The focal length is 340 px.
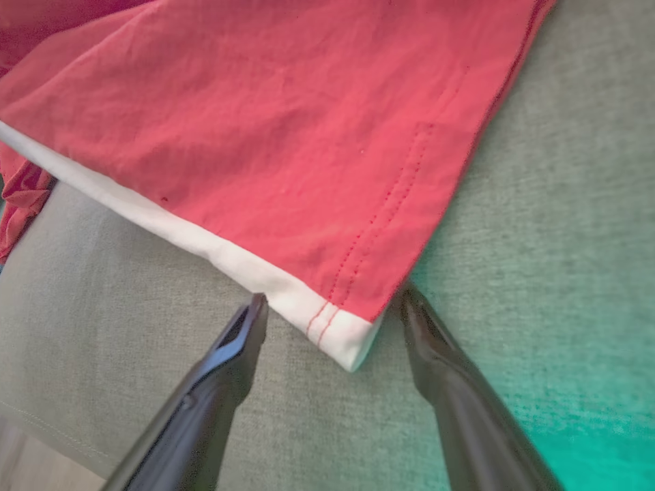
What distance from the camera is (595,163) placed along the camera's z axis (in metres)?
0.092

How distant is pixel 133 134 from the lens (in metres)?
0.164

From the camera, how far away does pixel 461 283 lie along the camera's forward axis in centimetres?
10.7

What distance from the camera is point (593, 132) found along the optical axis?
0.092m

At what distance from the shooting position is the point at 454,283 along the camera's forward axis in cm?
10.8
